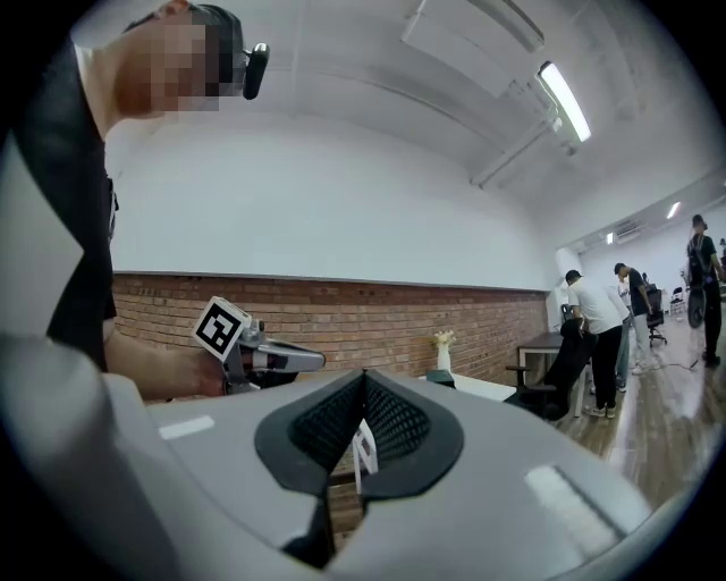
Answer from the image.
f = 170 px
Looking at the spot at pixel (x=302, y=220) and the spot at pixel (x=418, y=221), the camera sits closer to the spot at pixel (x=302, y=220).
The spot at pixel (x=254, y=297) appears at a camera distance of 93.0 cm.
Between the spot at pixel (x=233, y=381) and the spot at pixel (x=462, y=190), the object deeper in the scene is the spot at pixel (x=462, y=190).
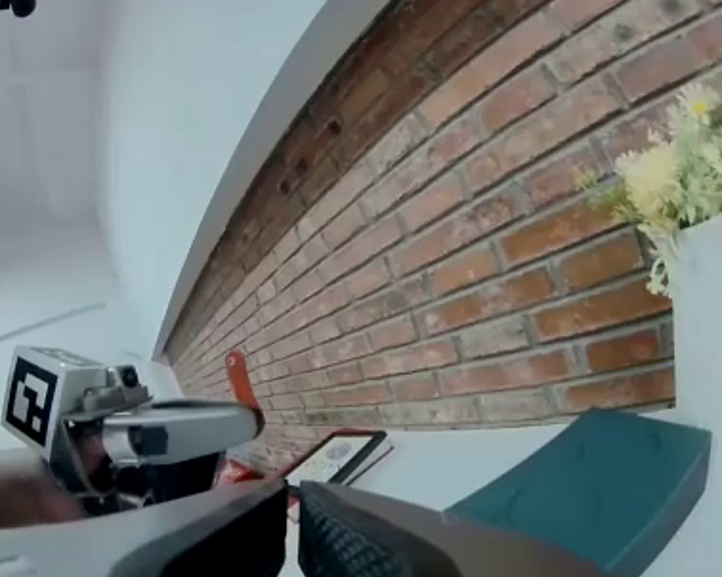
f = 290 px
Looking at the spot at pixel (x=228, y=428) and the spot at pixel (x=184, y=199), the camera sits closer to the spot at pixel (x=228, y=428).
The spot at pixel (x=331, y=362) appears at a camera distance of 71.0 cm.
Between the spot at pixel (x=117, y=232) and the spot at pixel (x=375, y=360), the object deeper in the scene is the spot at pixel (x=117, y=232).
